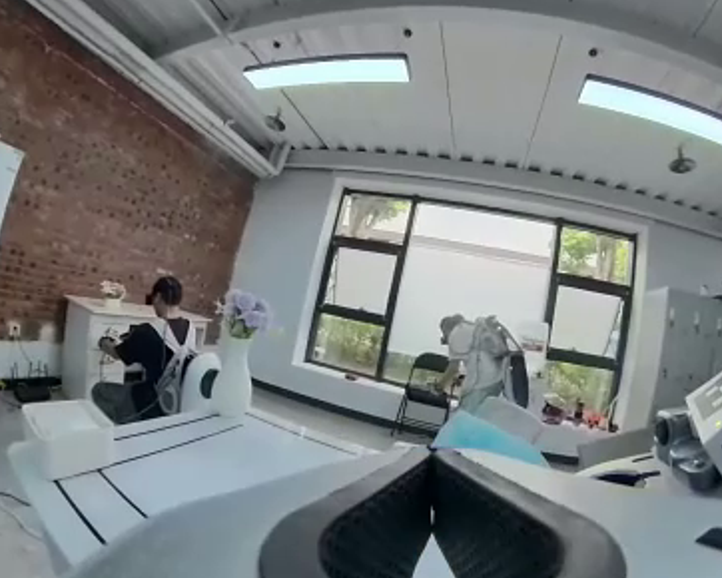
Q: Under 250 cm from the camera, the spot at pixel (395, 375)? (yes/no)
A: no
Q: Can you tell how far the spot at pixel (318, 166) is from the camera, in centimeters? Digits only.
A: 356.5
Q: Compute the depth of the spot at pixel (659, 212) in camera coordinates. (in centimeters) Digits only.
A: 219.4
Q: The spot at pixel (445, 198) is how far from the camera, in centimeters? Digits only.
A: 333.1
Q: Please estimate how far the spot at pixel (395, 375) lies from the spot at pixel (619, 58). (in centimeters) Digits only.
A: 342.3
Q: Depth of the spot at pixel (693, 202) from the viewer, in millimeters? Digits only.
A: 1941
